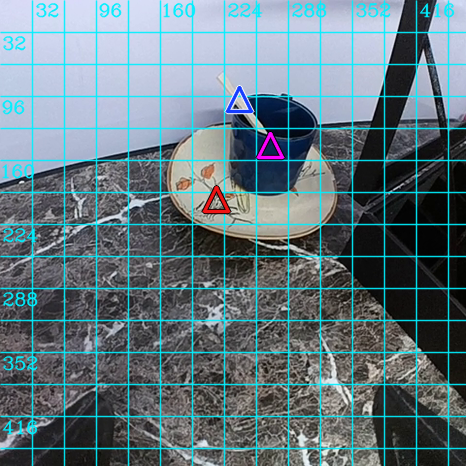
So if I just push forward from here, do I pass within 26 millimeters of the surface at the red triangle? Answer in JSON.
{"value": false}
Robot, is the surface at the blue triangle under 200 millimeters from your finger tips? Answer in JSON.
{"value": false}
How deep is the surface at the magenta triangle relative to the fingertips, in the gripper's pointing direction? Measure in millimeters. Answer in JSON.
{"value_mm": 257}
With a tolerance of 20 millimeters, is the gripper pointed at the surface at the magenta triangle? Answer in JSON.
{"value": false}
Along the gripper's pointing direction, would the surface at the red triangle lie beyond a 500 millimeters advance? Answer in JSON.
{"value": false}
